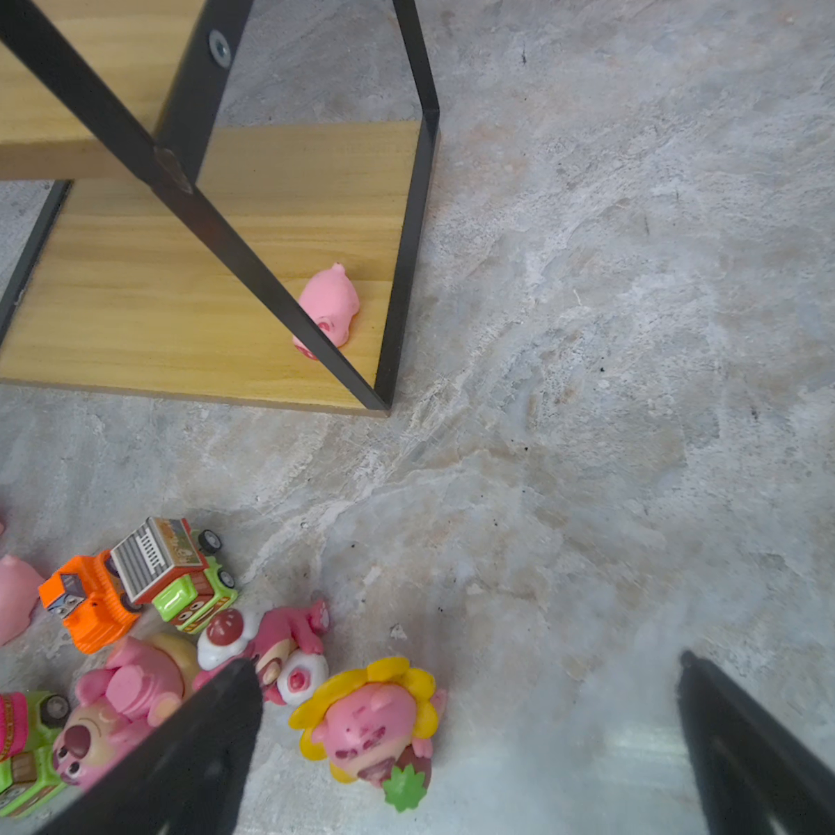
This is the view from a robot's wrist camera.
The orange car, left of the hand or right of it?
Answer: Easy: left.
How far is the orange car in front of your fingers, counting only the gripper's forward direction?
Answer: Approximately 11.5 centimeters.
